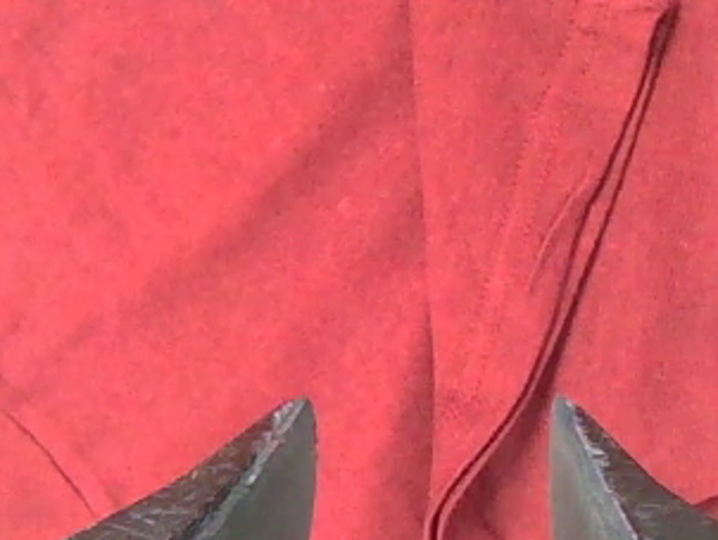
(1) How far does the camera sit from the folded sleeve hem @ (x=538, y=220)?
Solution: 25.2 cm
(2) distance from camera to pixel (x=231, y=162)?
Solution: 30.1 cm
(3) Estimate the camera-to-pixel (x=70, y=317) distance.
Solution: 33.6 cm
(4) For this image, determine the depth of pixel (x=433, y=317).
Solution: 26.7 cm
